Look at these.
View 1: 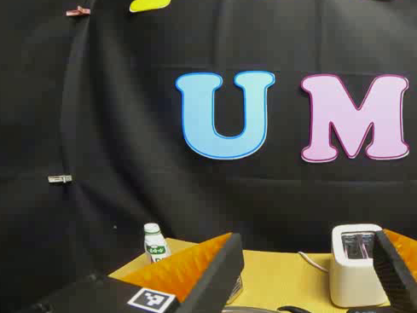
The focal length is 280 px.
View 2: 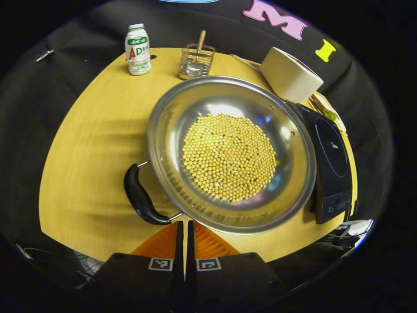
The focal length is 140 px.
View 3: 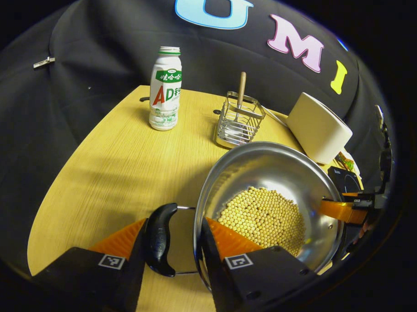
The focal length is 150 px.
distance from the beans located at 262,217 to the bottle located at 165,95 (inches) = 11.2
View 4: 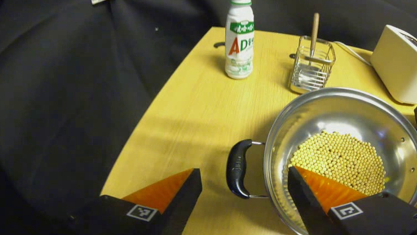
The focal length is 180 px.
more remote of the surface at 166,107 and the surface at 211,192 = surface at 166,107
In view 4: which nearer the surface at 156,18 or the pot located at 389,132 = pot located at 389,132
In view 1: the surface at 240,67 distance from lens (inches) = 34.3
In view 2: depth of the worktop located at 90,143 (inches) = 7.5
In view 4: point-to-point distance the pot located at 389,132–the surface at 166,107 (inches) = 16.8
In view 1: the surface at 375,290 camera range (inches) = 16.3
